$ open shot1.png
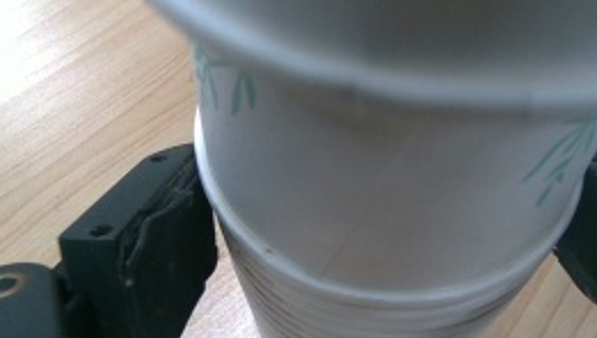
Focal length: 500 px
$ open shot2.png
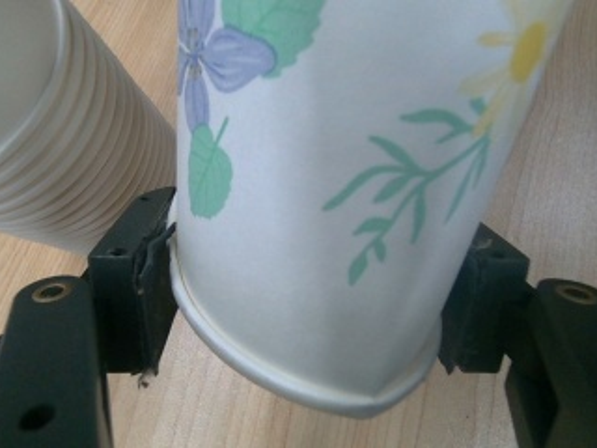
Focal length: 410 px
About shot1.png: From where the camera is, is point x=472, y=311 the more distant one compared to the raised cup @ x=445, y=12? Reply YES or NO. YES
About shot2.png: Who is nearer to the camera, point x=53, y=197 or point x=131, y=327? Point x=131, y=327
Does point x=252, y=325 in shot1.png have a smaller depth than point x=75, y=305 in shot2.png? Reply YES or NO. NO
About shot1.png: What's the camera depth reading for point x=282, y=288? 7.3 cm
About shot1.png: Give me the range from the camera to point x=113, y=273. 7.3 cm
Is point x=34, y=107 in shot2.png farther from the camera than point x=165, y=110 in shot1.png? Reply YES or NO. NO
